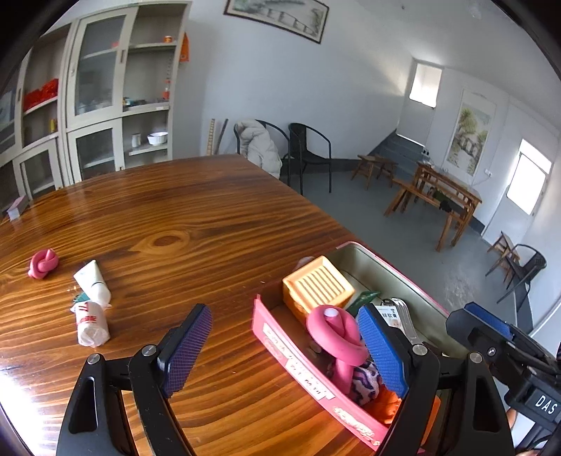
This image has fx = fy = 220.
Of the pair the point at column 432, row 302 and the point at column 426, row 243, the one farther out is the point at column 426, row 243.
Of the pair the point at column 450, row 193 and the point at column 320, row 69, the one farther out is the point at column 450, row 193.
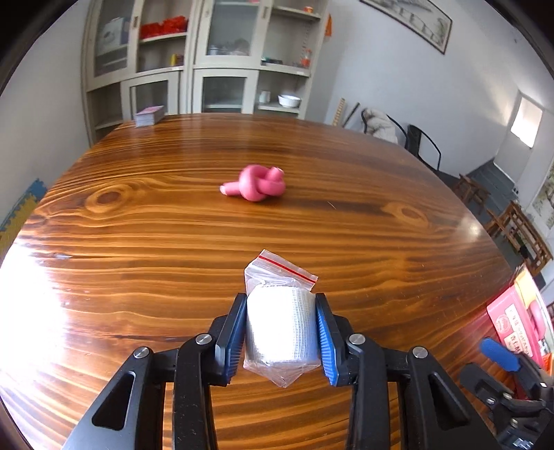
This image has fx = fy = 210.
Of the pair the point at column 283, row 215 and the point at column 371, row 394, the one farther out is the point at column 283, row 215.
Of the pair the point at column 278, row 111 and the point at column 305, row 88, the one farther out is the point at column 278, row 111.
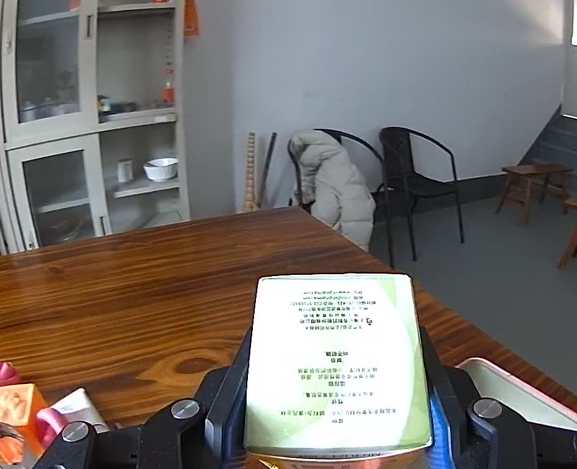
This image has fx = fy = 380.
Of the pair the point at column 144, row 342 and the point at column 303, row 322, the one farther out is the point at column 144, row 342.
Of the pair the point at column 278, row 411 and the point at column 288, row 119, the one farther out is the point at column 288, row 119.
